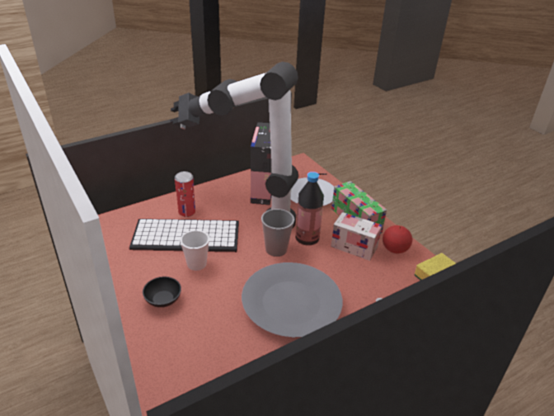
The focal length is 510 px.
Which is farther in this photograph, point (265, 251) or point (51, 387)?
point (51, 387)

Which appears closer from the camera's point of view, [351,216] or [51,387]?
[351,216]

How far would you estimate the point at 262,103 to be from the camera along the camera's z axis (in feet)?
5.828

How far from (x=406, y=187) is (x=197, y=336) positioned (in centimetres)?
195.7

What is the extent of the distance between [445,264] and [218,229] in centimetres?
62.4

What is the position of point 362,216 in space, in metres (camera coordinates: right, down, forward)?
(0.241, 0.025, 1.450)

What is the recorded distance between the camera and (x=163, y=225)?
1.457 m

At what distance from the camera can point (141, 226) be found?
4.758ft

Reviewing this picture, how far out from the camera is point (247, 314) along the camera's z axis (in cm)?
119.5

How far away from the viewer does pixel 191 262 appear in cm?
131.7

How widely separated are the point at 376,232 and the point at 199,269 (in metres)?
0.481

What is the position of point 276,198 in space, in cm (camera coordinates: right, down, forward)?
(-0.2, -2.7, 143.3)

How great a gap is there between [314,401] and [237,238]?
0.658 meters

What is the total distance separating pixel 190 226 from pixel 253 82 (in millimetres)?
458

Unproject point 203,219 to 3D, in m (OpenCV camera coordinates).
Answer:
(-0.219, 0.036, 1.491)

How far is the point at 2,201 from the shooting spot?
2.610 metres

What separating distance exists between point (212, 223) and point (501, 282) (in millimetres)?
788

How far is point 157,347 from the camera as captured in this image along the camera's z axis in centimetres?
113.1

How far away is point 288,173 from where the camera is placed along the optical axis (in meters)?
1.389

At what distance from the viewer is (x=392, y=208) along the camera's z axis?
268.9 cm
